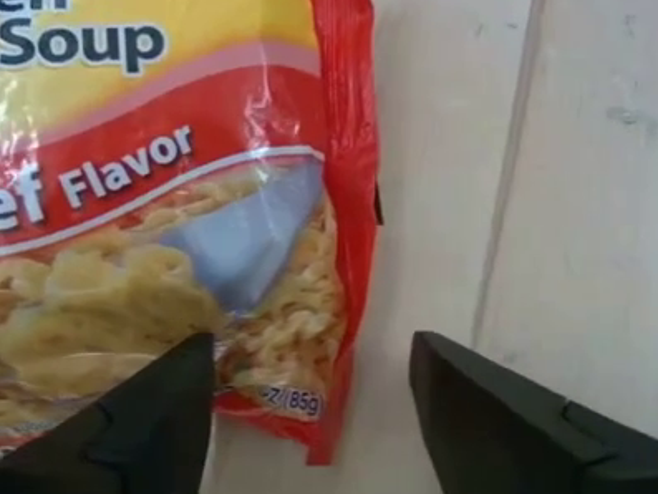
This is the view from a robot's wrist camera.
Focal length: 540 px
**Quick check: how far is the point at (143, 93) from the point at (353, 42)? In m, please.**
0.041 metres

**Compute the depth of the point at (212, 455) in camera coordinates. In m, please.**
0.110 metres

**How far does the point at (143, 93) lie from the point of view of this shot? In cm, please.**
9.1 centimetres

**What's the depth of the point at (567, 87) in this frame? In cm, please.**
14.1 centimetres

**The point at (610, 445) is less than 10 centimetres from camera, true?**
yes

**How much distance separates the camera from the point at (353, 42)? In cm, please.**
10.5 centimetres

